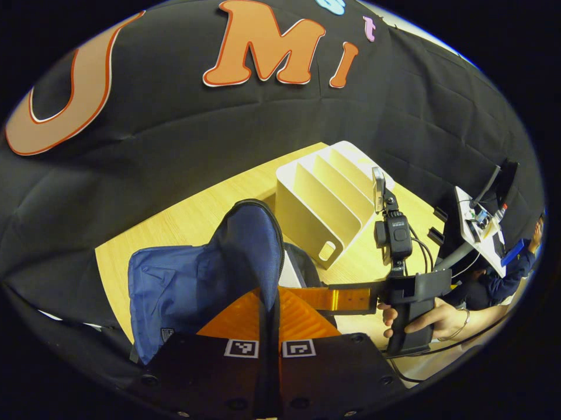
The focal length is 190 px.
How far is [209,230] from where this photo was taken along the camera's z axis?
1.696 feet

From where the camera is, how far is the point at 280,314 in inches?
3.80

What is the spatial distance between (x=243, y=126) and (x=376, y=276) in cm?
61.4

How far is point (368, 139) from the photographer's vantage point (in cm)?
110.8

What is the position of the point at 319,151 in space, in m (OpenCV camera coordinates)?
(0.116, -0.193, 0.517)

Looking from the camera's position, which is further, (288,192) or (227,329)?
(288,192)

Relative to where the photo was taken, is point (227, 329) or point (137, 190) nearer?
point (227, 329)

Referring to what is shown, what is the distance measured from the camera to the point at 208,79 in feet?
0.906

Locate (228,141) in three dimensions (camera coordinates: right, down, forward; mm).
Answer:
(-147, -230, 499)

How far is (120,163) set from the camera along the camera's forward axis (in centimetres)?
28.8

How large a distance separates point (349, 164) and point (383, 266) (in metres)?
0.366

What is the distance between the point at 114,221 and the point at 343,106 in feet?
3.556

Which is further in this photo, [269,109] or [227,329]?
[269,109]

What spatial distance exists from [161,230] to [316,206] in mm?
470

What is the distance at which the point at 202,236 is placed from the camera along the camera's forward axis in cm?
50.1

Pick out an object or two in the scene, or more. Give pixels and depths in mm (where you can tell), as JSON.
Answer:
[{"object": "blue schoolbag", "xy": [182, 288]}, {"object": "white bookshelf", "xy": [325, 204], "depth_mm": 471}, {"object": "wooden table", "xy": [194, 216], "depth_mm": 544}]

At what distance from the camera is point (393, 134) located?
956 mm

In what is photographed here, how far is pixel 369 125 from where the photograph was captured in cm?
100.0
